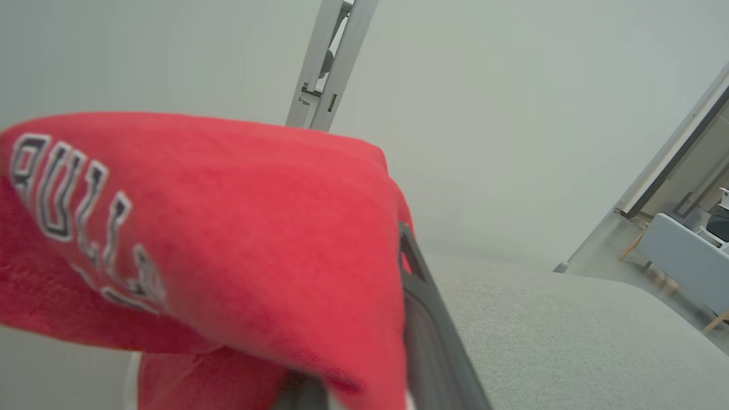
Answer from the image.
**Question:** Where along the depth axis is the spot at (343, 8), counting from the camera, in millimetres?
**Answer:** 566 mm

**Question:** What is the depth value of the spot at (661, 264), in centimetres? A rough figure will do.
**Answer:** 207 cm

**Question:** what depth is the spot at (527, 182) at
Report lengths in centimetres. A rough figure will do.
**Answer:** 89 cm

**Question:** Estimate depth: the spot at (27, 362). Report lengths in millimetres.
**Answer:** 493 mm

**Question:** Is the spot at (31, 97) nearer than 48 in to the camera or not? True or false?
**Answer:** true

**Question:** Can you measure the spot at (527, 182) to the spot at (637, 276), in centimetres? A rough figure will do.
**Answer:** 207 cm

